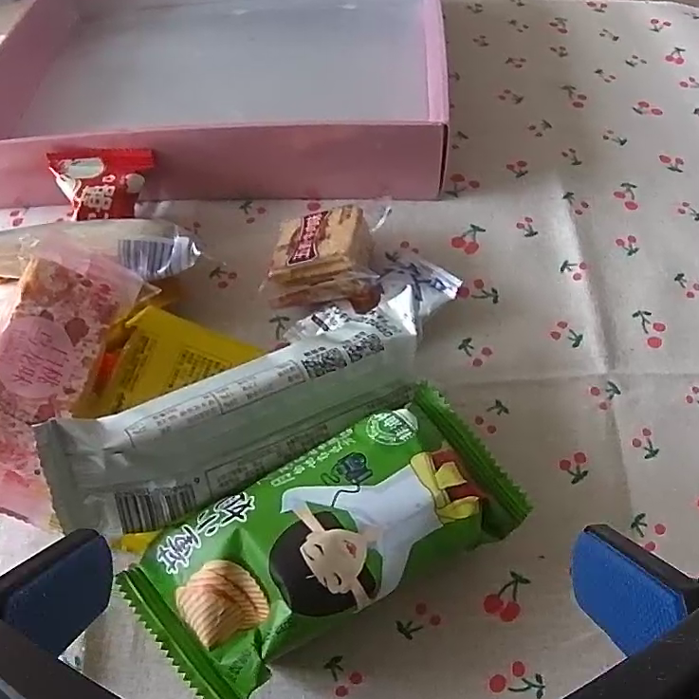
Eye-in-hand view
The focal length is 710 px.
Question: If the green snack packet at (238, 584) were slid straight up to the top edge of the photo, would it still be in the right half?
[A] yes
[B] no
Answer: [B] no

Question: If the robot grabbed at the view's centre and missed the green snack packet at (238, 584), on which side of the green snack packet at (238, 584) did that attempt land, left or right?
[A] left
[B] right
Answer: [B] right

